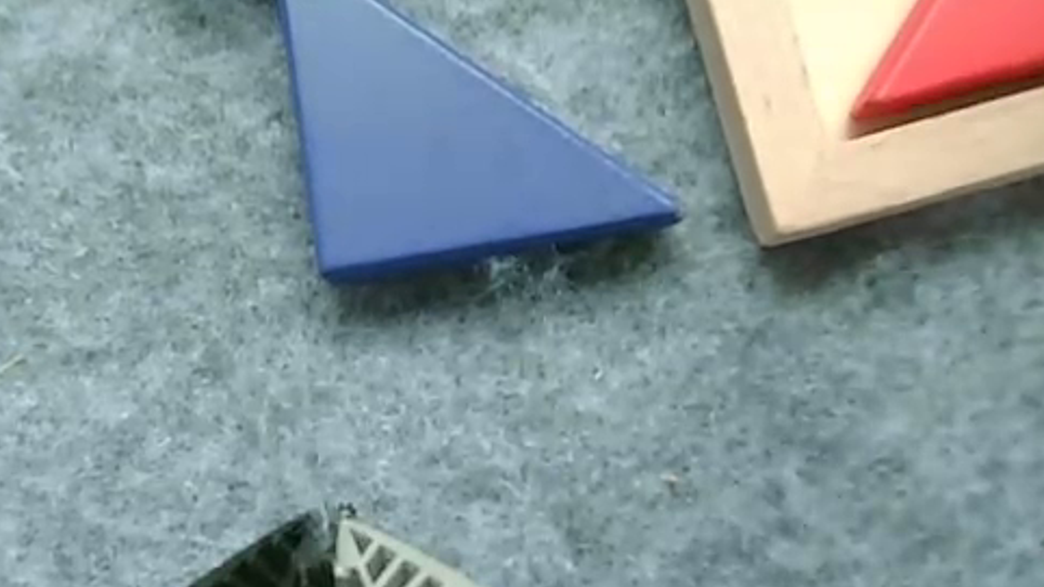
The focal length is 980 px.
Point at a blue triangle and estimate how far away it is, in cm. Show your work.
Position in the image: (419, 148)
Edges: (335, 281), (480, 68)
Span in pixels = sqrt((480 - 335)**2 + (281 - 68)**2) = 258 px
Physical span ~ 3.3 cm
Depth = focal length * physical span / span in pixels = 980 * 3.3 / 258 = 12.5 cm
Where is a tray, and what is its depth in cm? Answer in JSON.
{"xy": [765, 92], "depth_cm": 12.3}
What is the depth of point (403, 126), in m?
0.127
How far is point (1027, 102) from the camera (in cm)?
12.0
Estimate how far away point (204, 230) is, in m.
0.138
